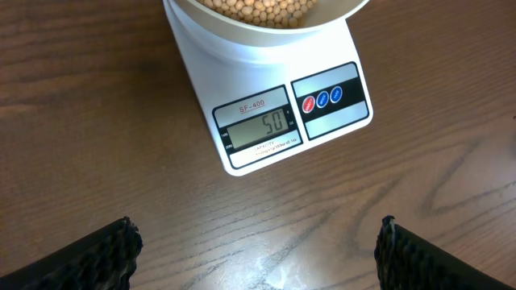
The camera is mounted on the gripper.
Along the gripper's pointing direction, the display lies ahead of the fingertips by 140 millimeters.
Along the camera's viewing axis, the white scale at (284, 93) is 228 millimeters out.
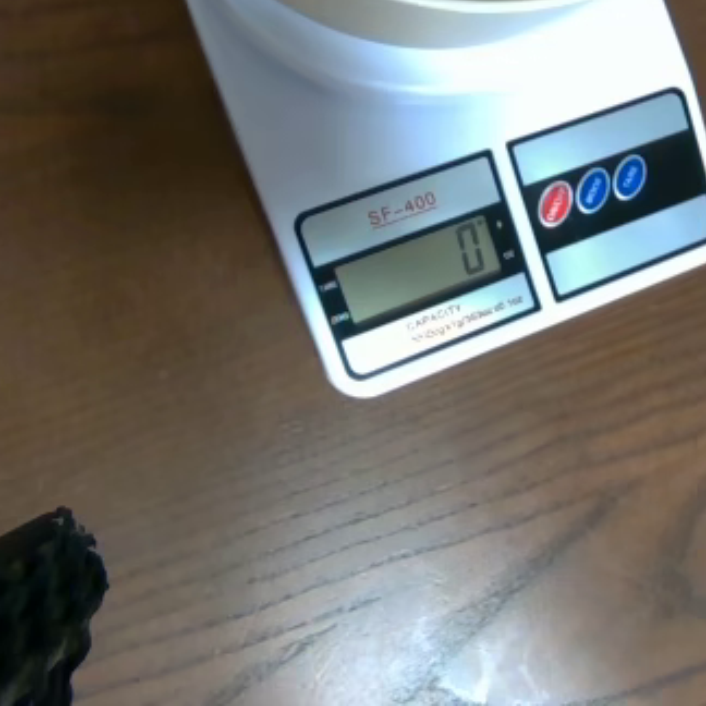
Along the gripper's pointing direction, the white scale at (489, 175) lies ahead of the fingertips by 154 millimeters.
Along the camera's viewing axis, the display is 225 millimeters out.
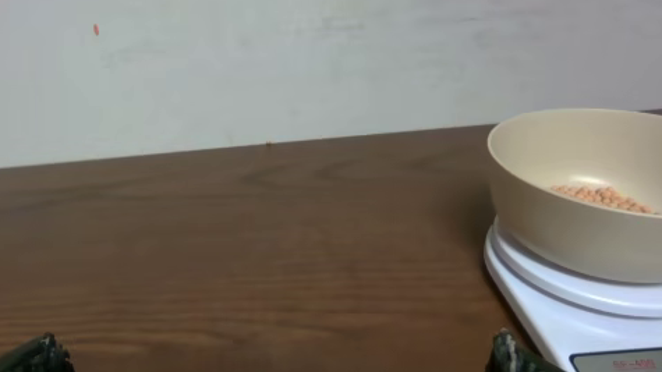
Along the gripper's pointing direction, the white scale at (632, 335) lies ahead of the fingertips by 137 millimeters.
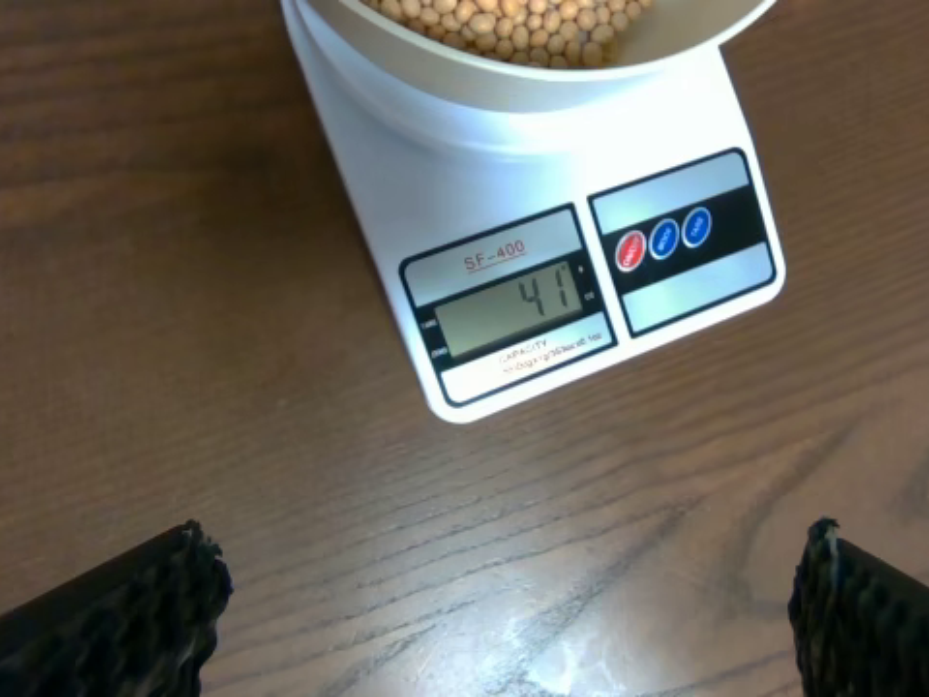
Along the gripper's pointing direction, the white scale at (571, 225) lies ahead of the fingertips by 154 millimeters.
